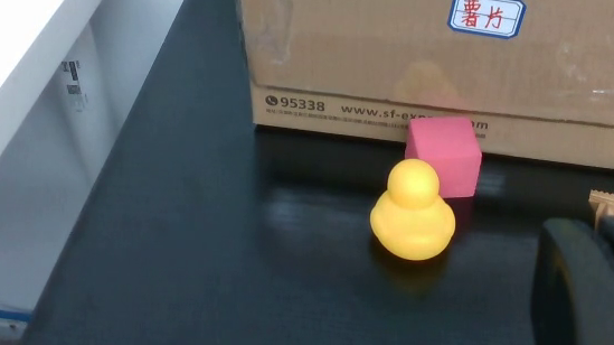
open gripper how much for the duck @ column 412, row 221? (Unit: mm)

44

